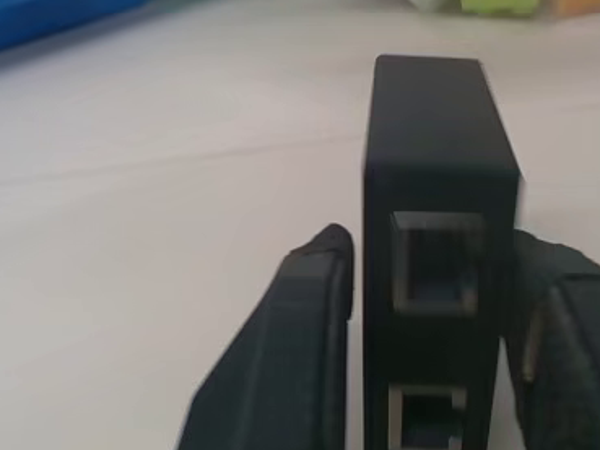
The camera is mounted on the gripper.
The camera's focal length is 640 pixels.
<question>does the camera sit more than 10 cm from the small black box at (439, 155)
Return JSON.</question>
<answer>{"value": false}</answer>
<question>What's the 3D distance the point at (473, 338) to the small black box at (439, 155)? Use centimetres. Return JSON.</question>
<answer>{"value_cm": 2.7}</answer>
<question>How far are the point at (210, 428) and the point at (47, 13) from each other? Use centimetres. Return JSON.</question>
<answer>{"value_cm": 26.7}</answer>
<question>Checking: how far is the point at (547, 250) from the point at (13, 181)? Use centimetres. Return JSON.</question>
<answer>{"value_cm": 16.6}</answer>
